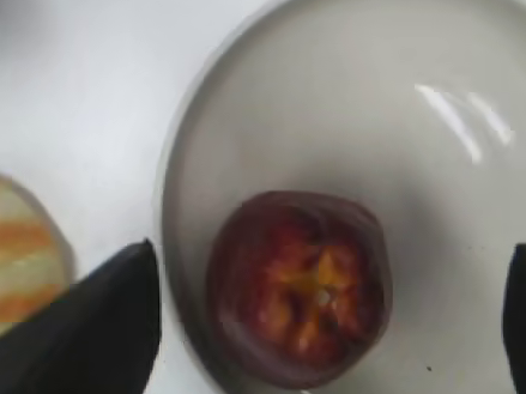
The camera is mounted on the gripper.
Is the plate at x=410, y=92 found on the right side of the jaws from the camera's view?
(A) No
(B) Yes
B
Does the apple lie closer than 18 cm to the tips of the claw?
(A) No
(B) Yes
B
How far must the end effector move forward until its tips are level with the plate?
(A) 16 cm
(B) 7 cm
A
